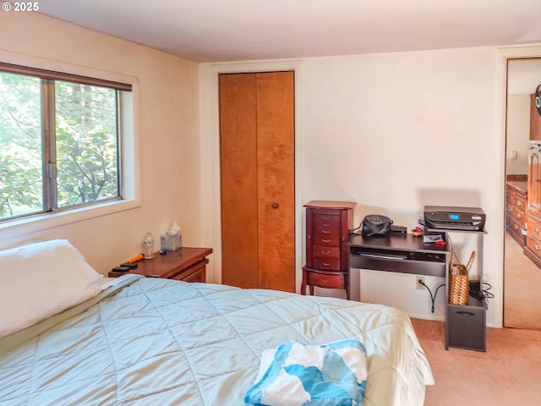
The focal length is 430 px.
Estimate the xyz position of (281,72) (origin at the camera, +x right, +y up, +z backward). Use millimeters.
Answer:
(103, 1182, -3906)

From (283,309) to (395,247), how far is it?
139 cm

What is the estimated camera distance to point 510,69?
3.39 metres

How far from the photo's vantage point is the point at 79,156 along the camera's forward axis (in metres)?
2.81

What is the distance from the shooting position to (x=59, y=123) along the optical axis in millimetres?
2635

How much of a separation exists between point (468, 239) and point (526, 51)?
1521 mm

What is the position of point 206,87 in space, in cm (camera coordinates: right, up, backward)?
(-61, 110, -412)

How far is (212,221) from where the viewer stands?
4.22 m

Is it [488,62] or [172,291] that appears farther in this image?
[488,62]

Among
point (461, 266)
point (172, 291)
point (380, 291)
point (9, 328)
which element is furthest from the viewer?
point (380, 291)

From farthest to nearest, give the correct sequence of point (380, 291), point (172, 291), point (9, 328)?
1. point (380, 291)
2. point (172, 291)
3. point (9, 328)

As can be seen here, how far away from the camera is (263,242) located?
409 cm

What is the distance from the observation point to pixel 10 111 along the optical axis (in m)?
2.34

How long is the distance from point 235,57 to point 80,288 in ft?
7.98

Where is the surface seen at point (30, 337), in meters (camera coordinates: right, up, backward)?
(-1.00, -0.56, -1.80)

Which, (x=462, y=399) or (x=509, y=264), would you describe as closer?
(x=462, y=399)

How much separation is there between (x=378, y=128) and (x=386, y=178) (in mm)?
431

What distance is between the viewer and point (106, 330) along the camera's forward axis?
6.18 feet

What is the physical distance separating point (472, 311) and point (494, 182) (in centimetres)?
107

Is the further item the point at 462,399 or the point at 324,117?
the point at 324,117

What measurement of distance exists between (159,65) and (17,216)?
66.8 inches

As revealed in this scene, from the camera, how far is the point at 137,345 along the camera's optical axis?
5.71 feet

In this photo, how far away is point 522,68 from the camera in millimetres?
3377
